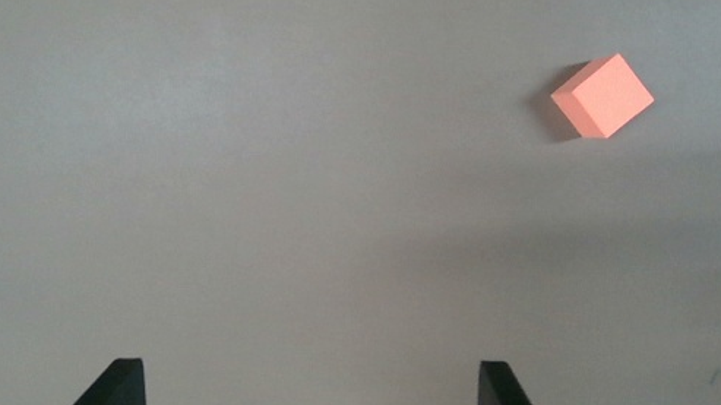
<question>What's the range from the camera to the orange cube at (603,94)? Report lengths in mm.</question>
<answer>562 millimeters</answer>
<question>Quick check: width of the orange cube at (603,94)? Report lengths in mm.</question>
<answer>77 millimeters</answer>
